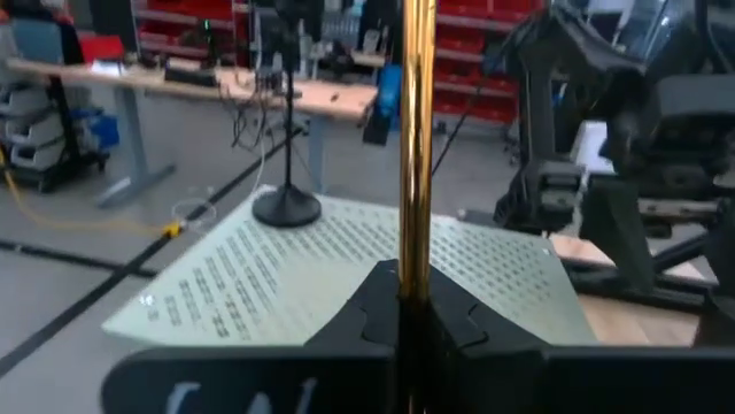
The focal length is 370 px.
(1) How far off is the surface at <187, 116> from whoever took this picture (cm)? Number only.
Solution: 384.3
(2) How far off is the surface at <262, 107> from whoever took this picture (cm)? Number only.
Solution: 177.1
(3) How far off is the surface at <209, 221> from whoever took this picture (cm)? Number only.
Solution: 218.5
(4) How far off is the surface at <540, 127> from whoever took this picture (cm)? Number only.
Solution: 51.4
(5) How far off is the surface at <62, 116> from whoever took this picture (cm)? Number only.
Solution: 226.3
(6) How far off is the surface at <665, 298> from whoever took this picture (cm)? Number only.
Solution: 55.0
